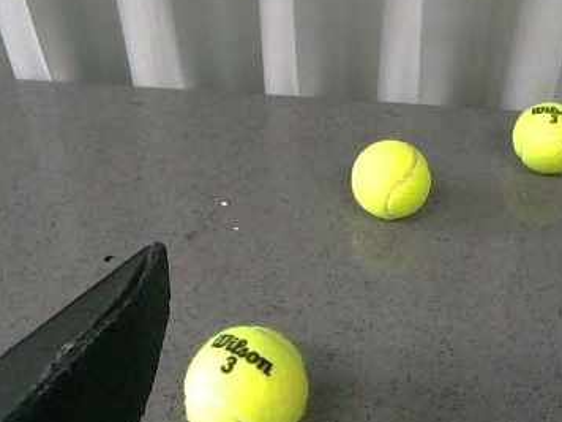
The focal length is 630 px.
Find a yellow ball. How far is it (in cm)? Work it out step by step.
Location: (248, 389)
Opposite edges: (183, 391), (308, 391)
Size in the image = 308 - 183 = 125 px
Physical size ~ 6.6 cm
Distance = focal length * physical size / size in the image = 630 * 6.6 / 125 = 33.3 cm
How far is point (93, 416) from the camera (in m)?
0.08
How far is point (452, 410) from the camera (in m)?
0.38
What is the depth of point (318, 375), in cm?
39.8
